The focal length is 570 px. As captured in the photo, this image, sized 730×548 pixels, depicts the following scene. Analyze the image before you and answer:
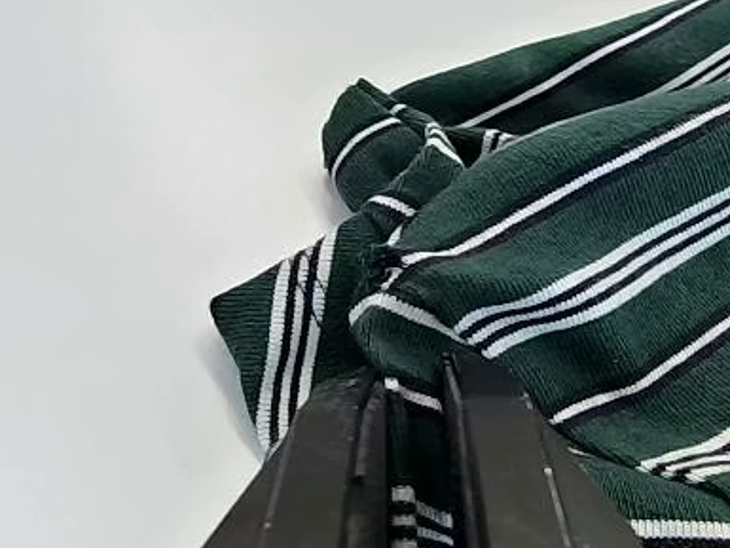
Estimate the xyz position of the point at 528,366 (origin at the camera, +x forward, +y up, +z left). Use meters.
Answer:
(0.096, -0.016, -0.028)

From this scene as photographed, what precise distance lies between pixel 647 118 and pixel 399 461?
7.8 centimetres

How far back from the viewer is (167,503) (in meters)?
0.097

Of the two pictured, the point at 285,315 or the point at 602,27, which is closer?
the point at 285,315

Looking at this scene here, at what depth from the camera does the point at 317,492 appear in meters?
0.060

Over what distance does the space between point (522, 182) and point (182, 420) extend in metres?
0.077

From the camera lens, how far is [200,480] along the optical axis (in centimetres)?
10.0

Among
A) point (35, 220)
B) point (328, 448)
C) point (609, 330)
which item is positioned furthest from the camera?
point (35, 220)

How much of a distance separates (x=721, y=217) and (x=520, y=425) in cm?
6.8

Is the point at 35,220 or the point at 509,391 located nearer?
the point at 509,391

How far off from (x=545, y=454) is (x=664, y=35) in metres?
0.132

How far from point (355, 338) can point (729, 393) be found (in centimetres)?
6.3

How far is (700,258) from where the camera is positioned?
104 millimetres

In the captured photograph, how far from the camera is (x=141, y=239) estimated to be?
0.433ft

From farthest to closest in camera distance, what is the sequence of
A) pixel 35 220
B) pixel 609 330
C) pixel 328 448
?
1. pixel 35 220
2. pixel 609 330
3. pixel 328 448

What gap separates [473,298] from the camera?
9.6 cm

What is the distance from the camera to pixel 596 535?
54 mm

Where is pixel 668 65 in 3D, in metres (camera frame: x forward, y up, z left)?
(0.143, 0.049, -0.072)

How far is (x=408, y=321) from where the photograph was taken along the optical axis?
9.7 centimetres

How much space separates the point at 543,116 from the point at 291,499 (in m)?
0.112

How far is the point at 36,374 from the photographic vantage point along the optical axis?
11.1 cm

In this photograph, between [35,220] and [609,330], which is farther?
[35,220]

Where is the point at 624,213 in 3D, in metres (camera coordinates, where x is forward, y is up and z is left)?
(0.104, 0.011, -0.046)
